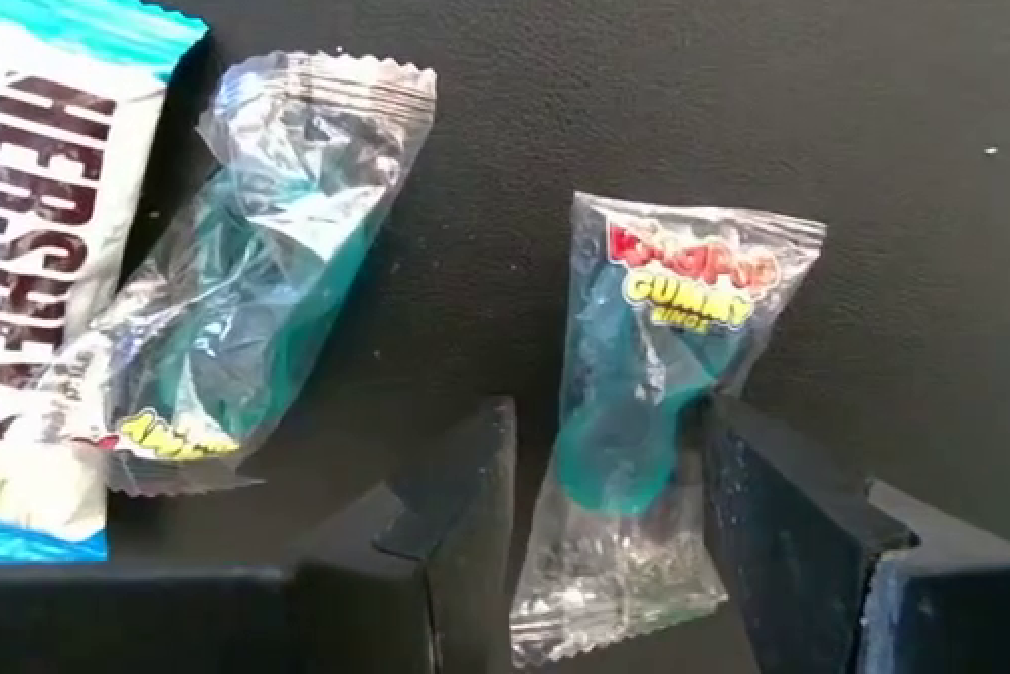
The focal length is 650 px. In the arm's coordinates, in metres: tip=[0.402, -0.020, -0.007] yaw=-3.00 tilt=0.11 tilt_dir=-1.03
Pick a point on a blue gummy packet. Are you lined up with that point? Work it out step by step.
Blue gummy packet: at (658, 385)
Spot straight below the gripper: (616, 422)
Gap right in the picture ≈ 0.006 m
Gap up in the picture ≈ 0.010 m
Picture right, in the arm's axes = (cos(yaw), sin(yaw)) = (cos(-3.00), sin(-3.00)) = (-0.990, -0.141)
Picture up, in the arm's axes = (-sin(yaw), cos(yaw)) = (0.141, -0.990)
Move = gap right × picture right + gap up × picture up = 0.006 × (-0.990, -0.141) + 0.010 × (0.141, -0.990) = (-0.005, -0.011) m
New position = tip + move = (0.402, -0.020) + (-0.005, -0.011) = (0.397, -0.031) m
Length of the move = √((-0.005)² + (-0.011)²) = 0.012 m
Lined up (within 0.02 m)? 0.012 < 0.02, so yes
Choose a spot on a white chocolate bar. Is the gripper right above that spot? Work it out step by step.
White chocolate bar: at (19, 252)
Spot straight below the gripper: (616, 422)
Gap right in the picture ≈ -0.082 m
Gap up in the picture ≈ 0.031 m
Picture right, in the arm's axes = (cos(yaw), sin(yaw)) = (cos(-3.00), sin(-3.00)) = (-0.990, -0.141)
Picture up, in the arm's axes = (-sin(yaw), cos(yaw)) = (0.141, -0.990)
Move = gap right × picture right + gap up × picture up = -0.082 × (-0.990, -0.141) + 0.031 × (0.141, -0.990) = (0.086, -0.019) m
New position = tip + move = (0.402, -0.020) + (0.086, -0.019) = (0.488, -0.039) m
Length of the move = √(0.086² + (-0.019)²) = 0.088 m
Lined up (within 0.02 m)? 0.088 ≥ 0.02, so no
